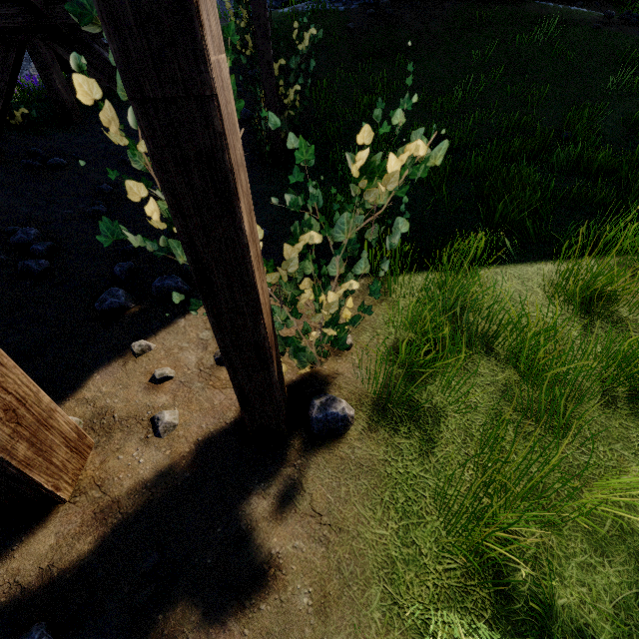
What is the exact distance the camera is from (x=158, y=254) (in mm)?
1642

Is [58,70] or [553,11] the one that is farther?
[553,11]

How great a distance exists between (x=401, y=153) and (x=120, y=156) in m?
6.65

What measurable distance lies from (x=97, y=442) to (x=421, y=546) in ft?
7.02

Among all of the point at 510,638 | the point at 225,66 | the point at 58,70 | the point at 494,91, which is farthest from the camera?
the point at 494,91

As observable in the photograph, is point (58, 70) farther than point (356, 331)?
Yes

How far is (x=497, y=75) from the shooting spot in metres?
8.52

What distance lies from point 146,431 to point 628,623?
281cm

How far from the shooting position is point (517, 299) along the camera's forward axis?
325 centimetres

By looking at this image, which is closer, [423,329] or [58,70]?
[423,329]

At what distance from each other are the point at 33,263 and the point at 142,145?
3.19 metres

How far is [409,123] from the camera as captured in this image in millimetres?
7809

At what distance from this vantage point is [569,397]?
236cm

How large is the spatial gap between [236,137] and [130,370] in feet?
7.25

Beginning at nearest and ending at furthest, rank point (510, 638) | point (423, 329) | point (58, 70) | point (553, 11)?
point (510, 638) → point (423, 329) → point (58, 70) → point (553, 11)

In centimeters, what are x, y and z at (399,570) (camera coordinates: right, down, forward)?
(41, 129, 165)

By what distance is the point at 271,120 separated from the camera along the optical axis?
5.15ft

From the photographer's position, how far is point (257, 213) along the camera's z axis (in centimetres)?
513

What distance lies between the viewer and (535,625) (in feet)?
4.84

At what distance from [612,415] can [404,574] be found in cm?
183

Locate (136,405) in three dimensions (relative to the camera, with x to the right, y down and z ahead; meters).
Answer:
(-1.37, 0.65, 2.39)

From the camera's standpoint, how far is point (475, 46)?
8.91 m

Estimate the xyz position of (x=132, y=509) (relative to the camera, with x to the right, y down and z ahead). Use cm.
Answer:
(-109, 111, 186)
